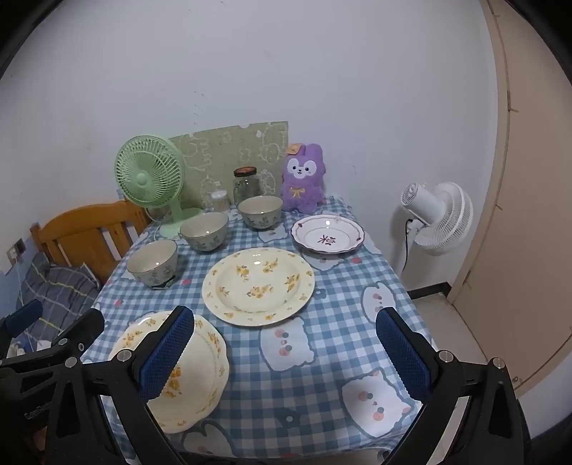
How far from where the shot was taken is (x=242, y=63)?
0.499 m

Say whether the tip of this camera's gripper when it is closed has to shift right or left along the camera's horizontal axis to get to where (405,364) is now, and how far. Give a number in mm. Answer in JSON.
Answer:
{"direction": "right", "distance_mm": 50}

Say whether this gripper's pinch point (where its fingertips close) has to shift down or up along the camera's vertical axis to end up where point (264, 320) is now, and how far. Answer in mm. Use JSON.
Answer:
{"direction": "down", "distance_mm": 75}

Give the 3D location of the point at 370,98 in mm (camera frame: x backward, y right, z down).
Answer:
(-586, 295, -503)

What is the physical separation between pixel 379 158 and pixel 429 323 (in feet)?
3.245

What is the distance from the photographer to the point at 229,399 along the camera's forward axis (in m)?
0.239

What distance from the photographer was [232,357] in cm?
29.7

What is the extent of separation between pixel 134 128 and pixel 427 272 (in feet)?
5.162

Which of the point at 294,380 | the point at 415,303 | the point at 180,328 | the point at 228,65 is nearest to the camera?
the point at 180,328

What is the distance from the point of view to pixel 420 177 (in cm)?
76.1

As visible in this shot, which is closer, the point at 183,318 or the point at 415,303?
the point at 183,318

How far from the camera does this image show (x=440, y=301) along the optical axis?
3.776 feet

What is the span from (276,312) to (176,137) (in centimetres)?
64.6

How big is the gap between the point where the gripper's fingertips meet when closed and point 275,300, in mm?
258

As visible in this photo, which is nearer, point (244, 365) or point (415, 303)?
point (244, 365)

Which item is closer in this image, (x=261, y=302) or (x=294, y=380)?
(x=294, y=380)

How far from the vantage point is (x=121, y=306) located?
0.378 metres

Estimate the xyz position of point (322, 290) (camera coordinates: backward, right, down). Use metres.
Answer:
(-0.398, 0.070, 0.083)

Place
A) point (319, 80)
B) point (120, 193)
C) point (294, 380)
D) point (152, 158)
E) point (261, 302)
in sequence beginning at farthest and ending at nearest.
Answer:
point (120, 193) → point (319, 80) → point (152, 158) → point (261, 302) → point (294, 380)

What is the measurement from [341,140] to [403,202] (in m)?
0.303

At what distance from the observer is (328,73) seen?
537 mm

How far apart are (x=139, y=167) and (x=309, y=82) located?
557 millimetres

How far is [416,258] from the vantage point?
1.016 m

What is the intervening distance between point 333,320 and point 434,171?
81.8 cm

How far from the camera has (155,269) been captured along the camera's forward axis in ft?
1.214

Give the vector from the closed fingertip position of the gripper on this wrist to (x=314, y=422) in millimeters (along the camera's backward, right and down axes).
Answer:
(-79, 37, 183)

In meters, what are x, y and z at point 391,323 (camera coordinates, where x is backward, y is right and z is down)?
(-0.090, 0.050, 0.037)
